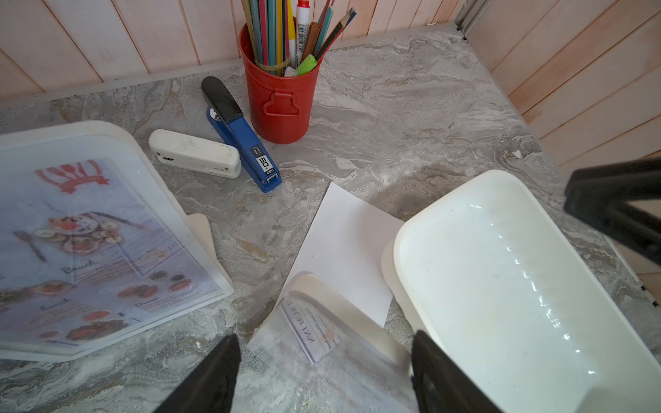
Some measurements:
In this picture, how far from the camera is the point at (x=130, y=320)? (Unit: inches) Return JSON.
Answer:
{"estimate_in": 8.5}
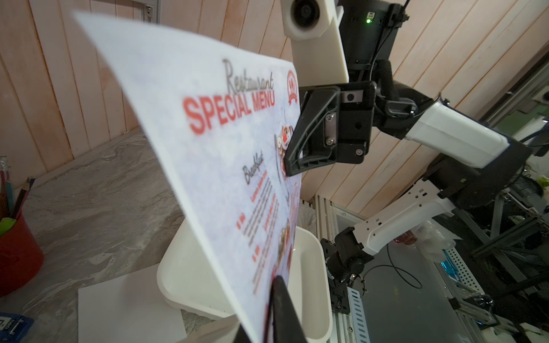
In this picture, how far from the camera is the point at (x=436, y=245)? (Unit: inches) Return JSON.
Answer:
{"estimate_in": 29.3}
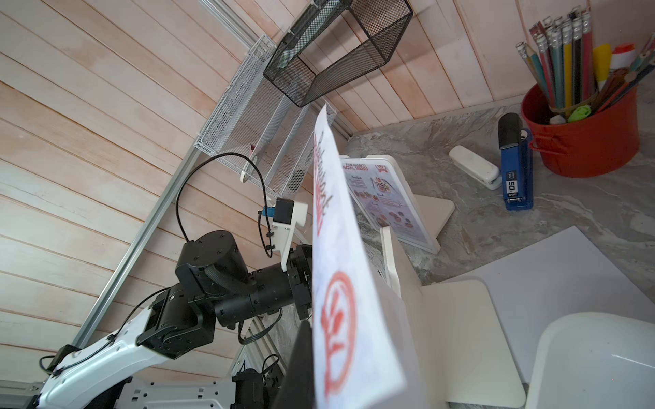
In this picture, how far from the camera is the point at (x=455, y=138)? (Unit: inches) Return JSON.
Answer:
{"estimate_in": 20.6}
